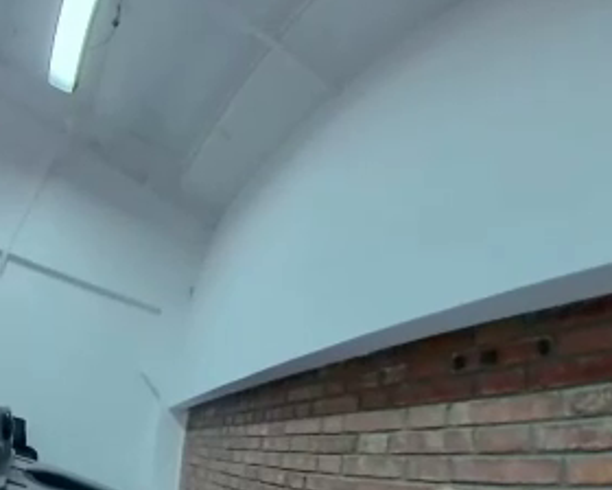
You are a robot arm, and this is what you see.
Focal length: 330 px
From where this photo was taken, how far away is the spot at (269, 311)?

I'd estimate 1.227 m.

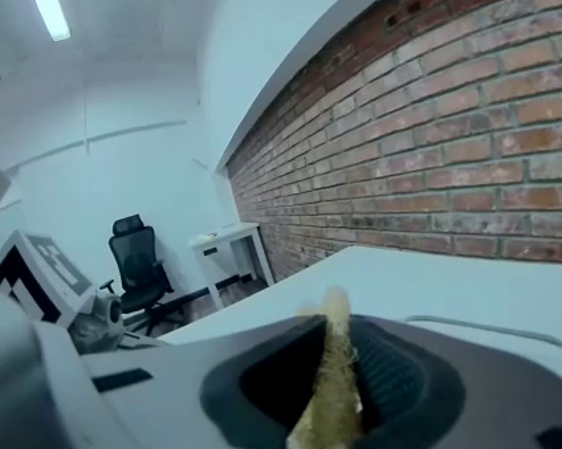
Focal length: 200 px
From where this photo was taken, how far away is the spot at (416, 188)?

I'd estimate 0.440 m.

